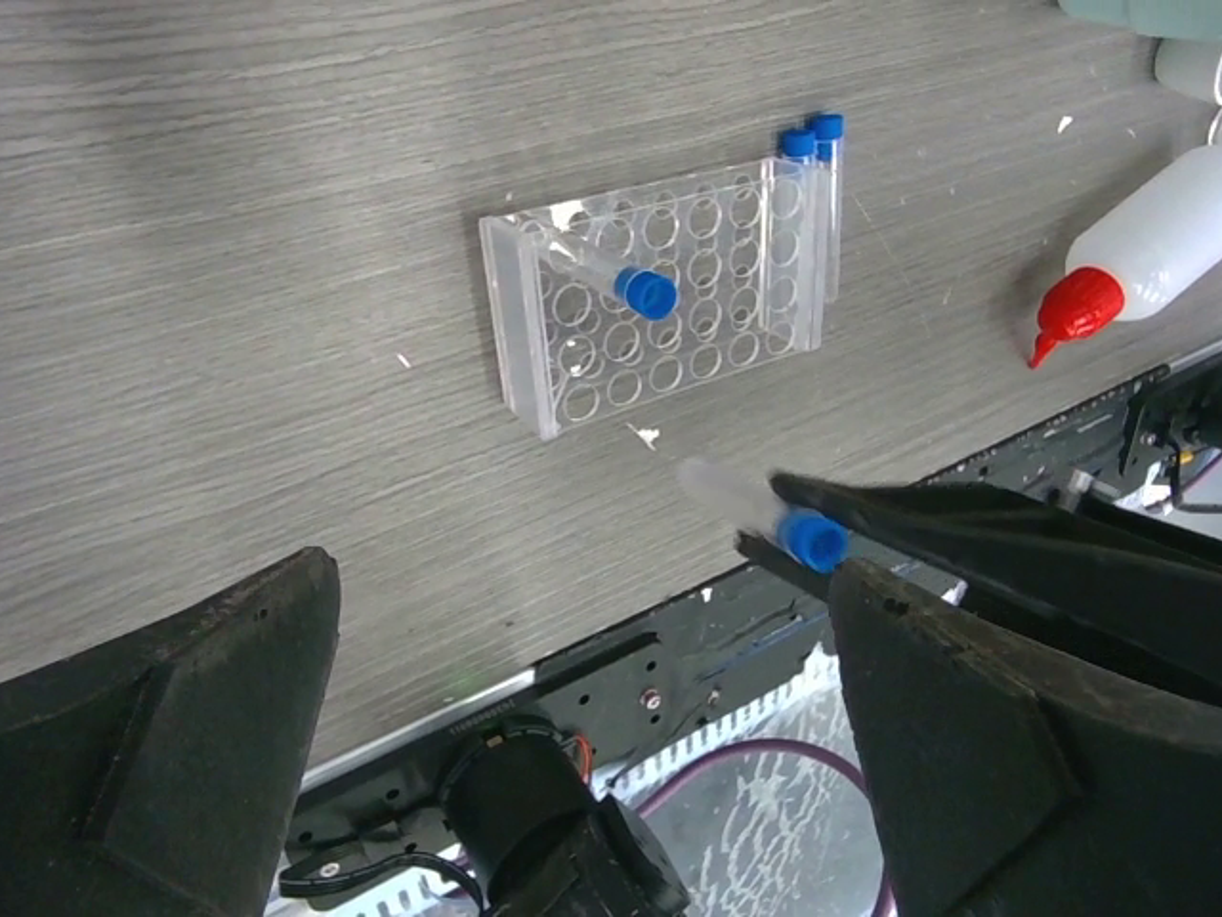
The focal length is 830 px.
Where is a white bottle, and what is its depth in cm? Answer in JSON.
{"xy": [1205, 201], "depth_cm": 44.3}
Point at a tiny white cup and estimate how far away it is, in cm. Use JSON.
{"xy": [1211, 71], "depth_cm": 41.5}
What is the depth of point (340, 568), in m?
0.322
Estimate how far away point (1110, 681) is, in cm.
8.6
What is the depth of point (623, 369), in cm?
33.5
